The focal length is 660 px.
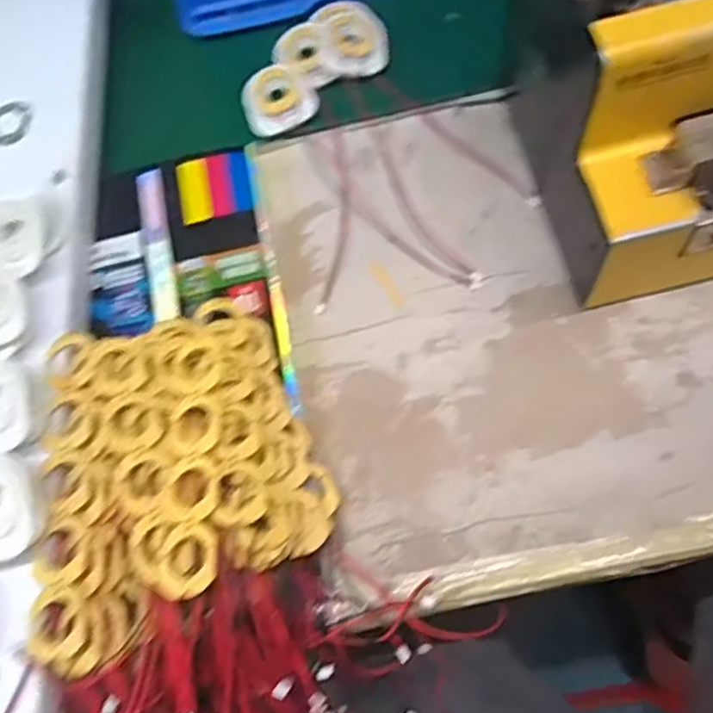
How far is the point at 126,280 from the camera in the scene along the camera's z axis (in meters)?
0.473

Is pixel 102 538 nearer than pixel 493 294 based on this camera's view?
Yes

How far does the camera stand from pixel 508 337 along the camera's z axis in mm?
416

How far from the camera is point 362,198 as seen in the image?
18.37 inches

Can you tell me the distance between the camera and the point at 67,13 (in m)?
0.544

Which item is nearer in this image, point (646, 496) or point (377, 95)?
point (646, 496)

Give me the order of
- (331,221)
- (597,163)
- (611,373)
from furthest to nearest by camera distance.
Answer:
(331,221) > (611,373) > (597,163)

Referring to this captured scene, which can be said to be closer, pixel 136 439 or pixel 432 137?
pixel 136 439

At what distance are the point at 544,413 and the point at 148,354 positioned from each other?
246mm

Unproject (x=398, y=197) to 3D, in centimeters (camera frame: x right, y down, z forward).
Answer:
(2.9, -10.9, 46.7)

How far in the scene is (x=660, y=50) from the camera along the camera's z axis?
316 millimetres

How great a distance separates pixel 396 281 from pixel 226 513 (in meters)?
0.191

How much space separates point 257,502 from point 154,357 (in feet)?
0.383

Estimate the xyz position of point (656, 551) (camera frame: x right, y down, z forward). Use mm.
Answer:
(163, 106, 350)

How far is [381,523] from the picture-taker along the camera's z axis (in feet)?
1.239

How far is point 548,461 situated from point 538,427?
2.1 cm

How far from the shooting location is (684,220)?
1.141ft

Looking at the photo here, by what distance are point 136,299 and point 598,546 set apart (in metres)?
0.340

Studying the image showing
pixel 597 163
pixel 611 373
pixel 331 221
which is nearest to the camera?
pixel 597 163

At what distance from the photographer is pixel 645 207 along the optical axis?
1.169 ft

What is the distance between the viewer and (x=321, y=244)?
46.2cm

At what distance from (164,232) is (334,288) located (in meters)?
0.132

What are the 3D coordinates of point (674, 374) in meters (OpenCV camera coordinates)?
(0.190, 0.011, 0.393)
